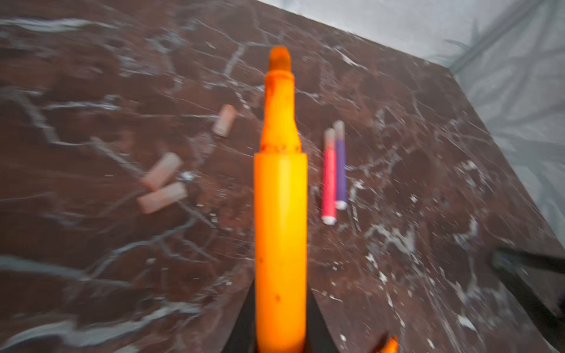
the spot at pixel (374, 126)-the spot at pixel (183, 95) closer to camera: the spot at pixel (183, 95)
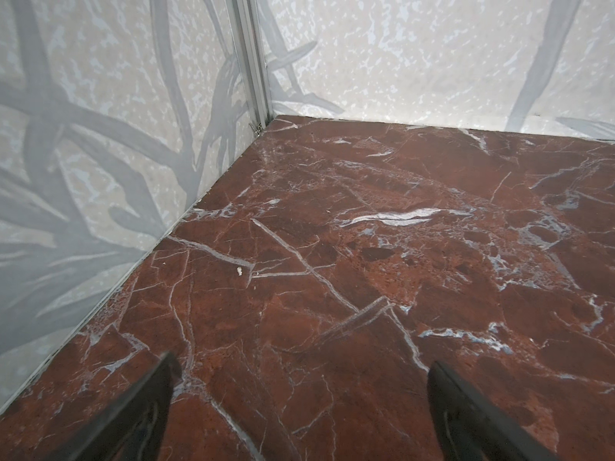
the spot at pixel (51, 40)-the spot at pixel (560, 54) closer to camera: the spot at pixel (51, 40)
